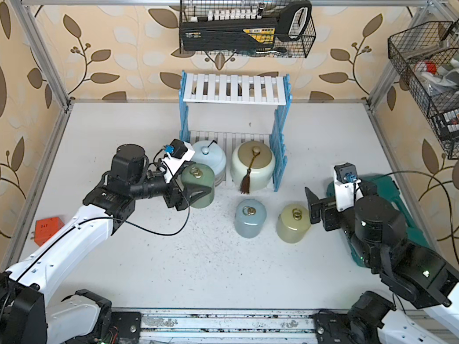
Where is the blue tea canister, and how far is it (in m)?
(250, 214), 0.845 m
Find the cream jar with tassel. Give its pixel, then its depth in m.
(253, 163), 0.907 m
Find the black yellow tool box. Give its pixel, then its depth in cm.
(218, 34), 84.3 cm
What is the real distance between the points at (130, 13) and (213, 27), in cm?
30.3
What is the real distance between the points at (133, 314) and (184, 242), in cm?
21.3
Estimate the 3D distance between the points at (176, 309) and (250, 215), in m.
0.293
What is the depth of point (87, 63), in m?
1.137
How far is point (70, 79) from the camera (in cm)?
119.9
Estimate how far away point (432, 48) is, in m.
0.786
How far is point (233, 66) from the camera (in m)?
1.141
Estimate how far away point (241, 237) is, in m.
0.901
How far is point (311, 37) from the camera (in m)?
0.850
